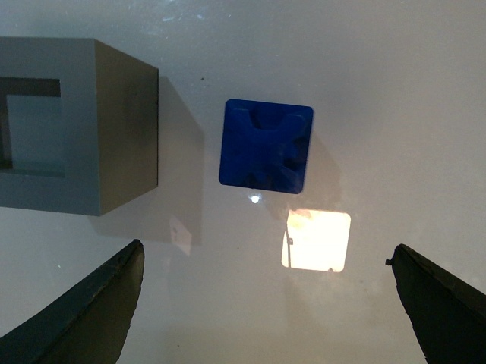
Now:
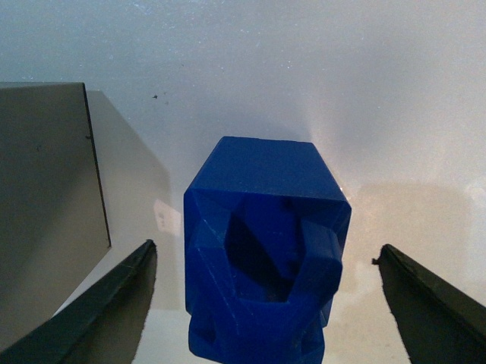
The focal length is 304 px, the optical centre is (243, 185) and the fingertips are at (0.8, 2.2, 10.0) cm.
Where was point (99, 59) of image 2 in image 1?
[169, 56]
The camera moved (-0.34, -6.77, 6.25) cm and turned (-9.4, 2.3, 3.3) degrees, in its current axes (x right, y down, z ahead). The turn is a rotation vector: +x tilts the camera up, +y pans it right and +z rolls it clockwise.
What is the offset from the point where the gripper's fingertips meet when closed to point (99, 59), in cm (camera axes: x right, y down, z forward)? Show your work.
Match in image 1: (169, 56)
Lens distortion: small
Corrected for the turn = (169, 56) rotated by (9.4, -2.3, -3.3) degrees = (139, -4)
Parallax in y = -4 - 59 = -63 px
Pixels from centre = -4 - 185 = -189 px
Depth = (focal length · move down - pixels from centre · move ahead) / parallax = (304 · (-6.77) - (-189) · 6.25) / (-63) = (-2058.08 - (-1181.25)) / (-63) = -876.83 / (-63) = 13.9 cm
Right of the camera = (x - centre x) · depth / focal length = (99 - 243) · 13.9 / 304 = -6.6 cm
Down from the camera = (y - centre y) · depth / focal length = (59 - 185) · 13.9 / 304 = -5.8 cm
Offset = (right, down, depth) - fingertips = (-6.6, -5.8, 13.9) - (0.8, 2.2, 10.0) = (-7.4, -8.0, 3.9) cm
Would the fingertips close on that exact spot? no
